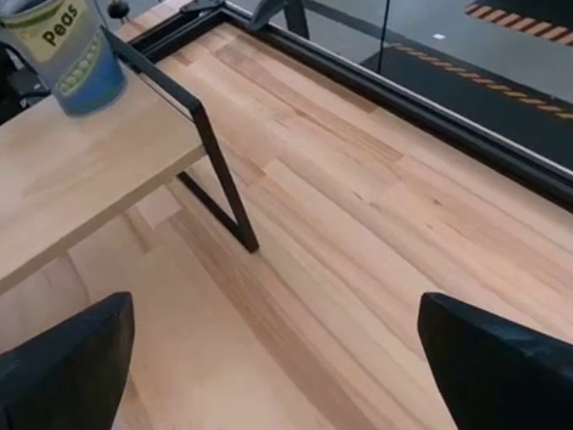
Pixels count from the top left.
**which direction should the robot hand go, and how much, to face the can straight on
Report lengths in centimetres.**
Left 15.8 cm, up 8.5 cm

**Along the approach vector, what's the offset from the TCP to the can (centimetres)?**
28.8 cm

